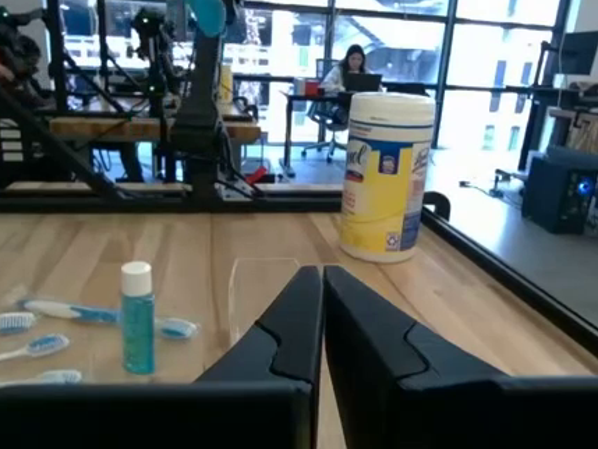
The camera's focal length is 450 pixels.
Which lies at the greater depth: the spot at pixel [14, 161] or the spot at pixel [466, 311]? The spot at pixel [14, 161]
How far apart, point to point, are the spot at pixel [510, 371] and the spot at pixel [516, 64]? Approximately 5359 mm
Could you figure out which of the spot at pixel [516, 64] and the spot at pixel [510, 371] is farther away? The spot at pixel [516, 64]
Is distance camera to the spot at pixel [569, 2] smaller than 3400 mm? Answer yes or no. No
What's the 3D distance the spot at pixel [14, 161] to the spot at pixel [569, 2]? Approximately 5321 mm
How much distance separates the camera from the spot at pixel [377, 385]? Approximately 69 mm
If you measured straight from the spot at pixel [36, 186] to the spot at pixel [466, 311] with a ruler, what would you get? Approximately 743 mm
